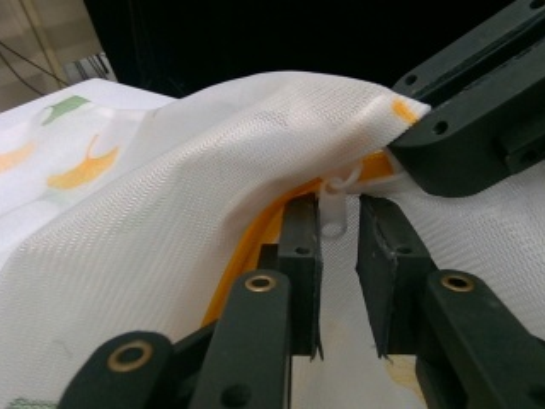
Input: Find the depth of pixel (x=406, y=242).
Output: roughly 7.5 cm
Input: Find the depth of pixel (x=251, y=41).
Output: roughly 99.2 cm
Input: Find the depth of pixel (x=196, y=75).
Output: roughly 120.5 cm
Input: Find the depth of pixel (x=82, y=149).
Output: roughly 29.8 cm
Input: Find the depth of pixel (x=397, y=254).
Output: roughly 7.0 cm
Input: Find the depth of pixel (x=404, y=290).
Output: roughly 7.1 cm
